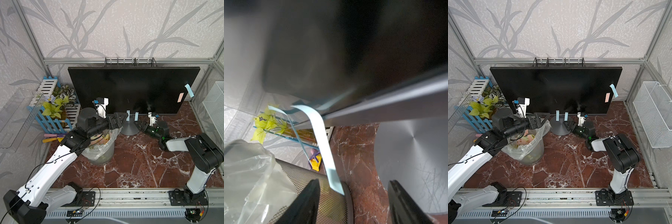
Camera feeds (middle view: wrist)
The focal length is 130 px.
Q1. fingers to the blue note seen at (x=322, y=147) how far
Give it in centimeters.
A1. 3 cm

